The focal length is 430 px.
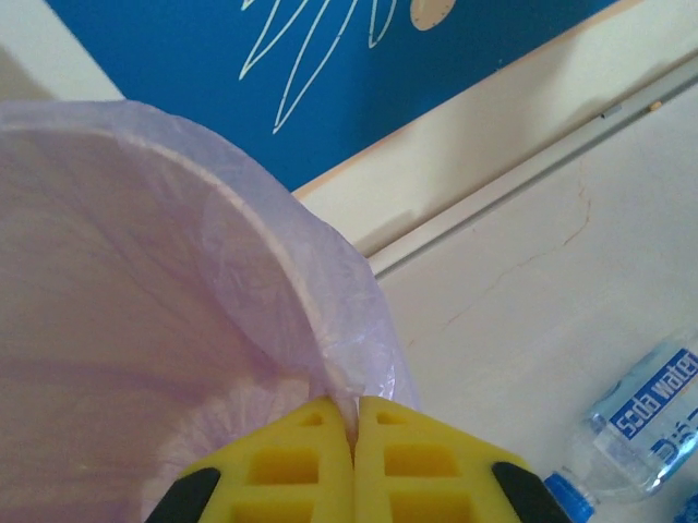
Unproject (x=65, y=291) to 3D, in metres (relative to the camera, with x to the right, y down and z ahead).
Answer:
(-0.091, 0.010, 0.136)

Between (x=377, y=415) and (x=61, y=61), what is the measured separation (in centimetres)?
20.9

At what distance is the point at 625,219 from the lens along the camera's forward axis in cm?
40.4

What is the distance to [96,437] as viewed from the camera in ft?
0.539

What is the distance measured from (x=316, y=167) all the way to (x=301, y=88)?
0.068 meters

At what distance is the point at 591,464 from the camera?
0.944 ft

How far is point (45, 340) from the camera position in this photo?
0.462 ft

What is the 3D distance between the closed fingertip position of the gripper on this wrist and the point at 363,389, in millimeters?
10

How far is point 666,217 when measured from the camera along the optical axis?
0.397 m

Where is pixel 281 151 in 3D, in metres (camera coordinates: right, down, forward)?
(-0.047, -0.075, 0.295)

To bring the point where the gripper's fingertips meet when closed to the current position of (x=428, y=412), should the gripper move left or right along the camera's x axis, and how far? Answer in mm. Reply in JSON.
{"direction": "right", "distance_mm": 65}

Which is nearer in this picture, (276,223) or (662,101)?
(276,223)

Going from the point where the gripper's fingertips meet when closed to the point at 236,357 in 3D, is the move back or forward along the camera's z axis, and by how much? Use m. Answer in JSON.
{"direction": "forward", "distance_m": 0.071}

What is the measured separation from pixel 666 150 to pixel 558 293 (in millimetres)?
197

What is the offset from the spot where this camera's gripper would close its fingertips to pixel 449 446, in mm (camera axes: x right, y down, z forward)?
(15, -5, -24)

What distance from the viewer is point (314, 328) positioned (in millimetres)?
86

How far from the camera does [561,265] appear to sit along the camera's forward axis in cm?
39.6

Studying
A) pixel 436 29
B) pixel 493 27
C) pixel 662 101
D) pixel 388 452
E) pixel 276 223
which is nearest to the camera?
pixel 388 452

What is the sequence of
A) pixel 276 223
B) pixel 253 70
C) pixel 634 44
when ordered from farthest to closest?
1. pixel 634 44
2. pixel 253 70
3. pixel 276 223

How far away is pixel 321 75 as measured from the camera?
0.871ft

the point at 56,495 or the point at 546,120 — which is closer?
the point at 56,495

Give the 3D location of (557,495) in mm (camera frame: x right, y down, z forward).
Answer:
(140, 158, 286)

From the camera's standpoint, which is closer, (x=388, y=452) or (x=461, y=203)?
(x=388, y=452)

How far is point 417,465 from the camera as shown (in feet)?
0.235

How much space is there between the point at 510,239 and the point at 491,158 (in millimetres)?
88

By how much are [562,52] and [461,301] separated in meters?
0.235

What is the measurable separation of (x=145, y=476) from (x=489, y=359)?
0.283 m
